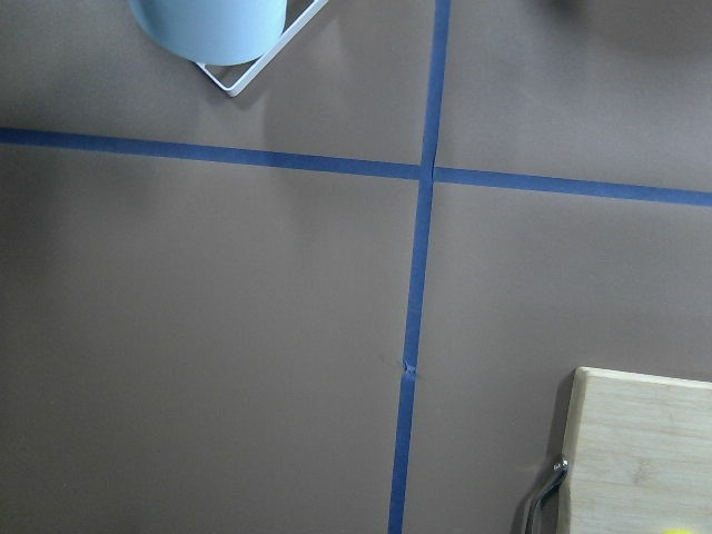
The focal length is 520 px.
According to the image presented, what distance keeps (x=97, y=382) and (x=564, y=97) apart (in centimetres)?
37.1

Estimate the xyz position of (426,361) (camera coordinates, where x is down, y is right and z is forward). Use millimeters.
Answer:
(63, 48, 357)

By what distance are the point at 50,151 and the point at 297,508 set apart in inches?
11.52

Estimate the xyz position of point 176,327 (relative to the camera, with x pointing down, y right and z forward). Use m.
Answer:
(0.039, -0.122, 0.349)

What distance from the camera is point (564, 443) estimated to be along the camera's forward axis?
0.359 m

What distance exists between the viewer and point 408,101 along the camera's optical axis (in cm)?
34.8

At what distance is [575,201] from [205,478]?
318 mm

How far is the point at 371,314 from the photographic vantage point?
13.93 inches

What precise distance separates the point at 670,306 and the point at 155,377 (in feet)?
1.177

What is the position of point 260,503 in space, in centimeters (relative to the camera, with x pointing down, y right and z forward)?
(16.1, -6.6, 35.7)

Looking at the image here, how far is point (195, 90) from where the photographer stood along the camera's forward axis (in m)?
0.342

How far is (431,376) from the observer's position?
1.173 feet

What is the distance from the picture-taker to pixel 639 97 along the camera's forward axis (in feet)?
1.159

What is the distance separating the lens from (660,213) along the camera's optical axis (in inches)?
14.09

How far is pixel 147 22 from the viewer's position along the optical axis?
0.777 feet

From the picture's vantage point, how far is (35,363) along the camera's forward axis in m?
0.347

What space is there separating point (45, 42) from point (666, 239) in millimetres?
439

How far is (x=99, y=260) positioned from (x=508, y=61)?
0.305 metres
